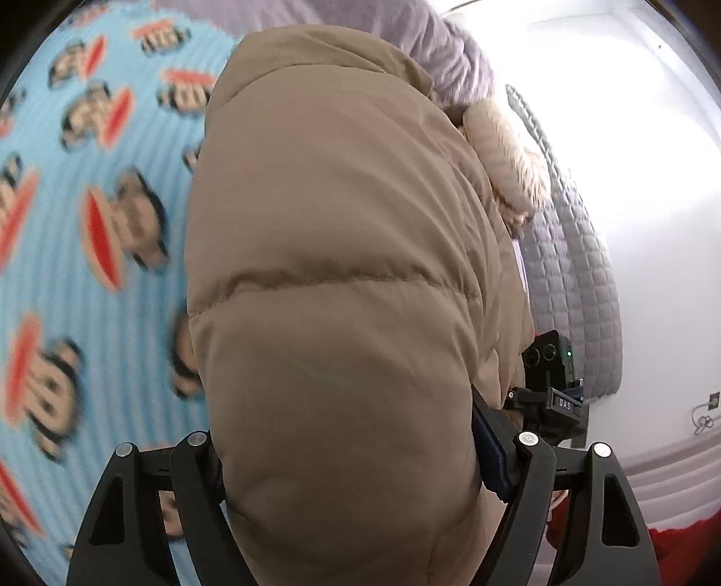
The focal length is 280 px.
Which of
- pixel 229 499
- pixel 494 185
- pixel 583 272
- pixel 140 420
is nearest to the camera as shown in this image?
pixel 229 499

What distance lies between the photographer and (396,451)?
67 millimetres

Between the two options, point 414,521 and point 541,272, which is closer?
point 414,521

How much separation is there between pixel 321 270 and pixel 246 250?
0.022m

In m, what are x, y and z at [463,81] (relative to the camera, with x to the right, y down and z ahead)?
(0.298, -0.666, 0.579)

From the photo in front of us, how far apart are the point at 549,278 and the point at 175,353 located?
3.804 feet

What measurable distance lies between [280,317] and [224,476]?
0.053 metres

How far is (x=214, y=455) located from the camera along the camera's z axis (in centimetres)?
6.8

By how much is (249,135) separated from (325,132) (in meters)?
0.029

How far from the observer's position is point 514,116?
0.603 m

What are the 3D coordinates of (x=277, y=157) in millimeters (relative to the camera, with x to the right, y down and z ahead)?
(-27, -47, 76)

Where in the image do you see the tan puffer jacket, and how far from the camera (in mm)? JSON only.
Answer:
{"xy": [343, 280], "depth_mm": 72}

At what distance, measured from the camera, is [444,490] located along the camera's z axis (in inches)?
2.79

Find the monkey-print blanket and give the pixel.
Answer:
(59, 253)

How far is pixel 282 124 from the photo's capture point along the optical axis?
0.077 meters

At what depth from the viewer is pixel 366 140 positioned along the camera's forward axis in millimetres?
80

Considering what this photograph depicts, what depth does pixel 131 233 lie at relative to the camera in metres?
0.135

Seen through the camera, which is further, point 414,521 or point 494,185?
point 494,185

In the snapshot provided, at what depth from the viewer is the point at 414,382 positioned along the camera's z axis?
0.072 m
